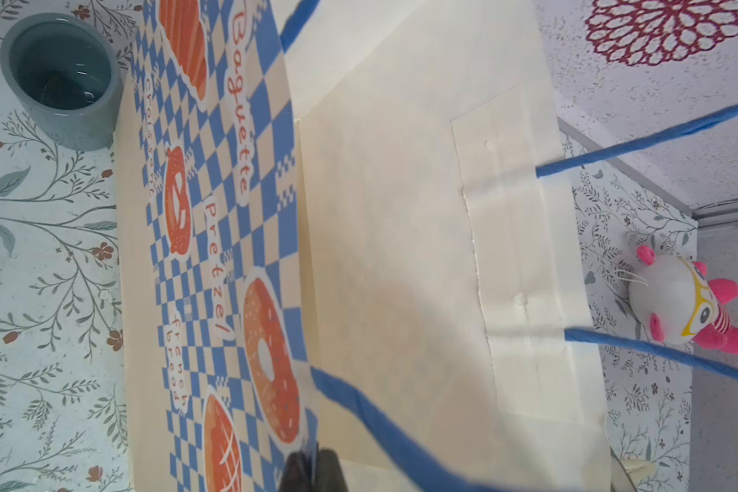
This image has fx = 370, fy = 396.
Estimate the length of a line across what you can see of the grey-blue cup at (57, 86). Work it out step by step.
Actual size ~ 7.7 cm
Edge pixels: (25, 109), (113, 50)
Apparent size = sqrt((113 - 25)**2 + (109 - 50)**2) = 106 px
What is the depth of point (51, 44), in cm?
29.8
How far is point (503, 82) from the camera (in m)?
0.18
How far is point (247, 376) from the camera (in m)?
0.11
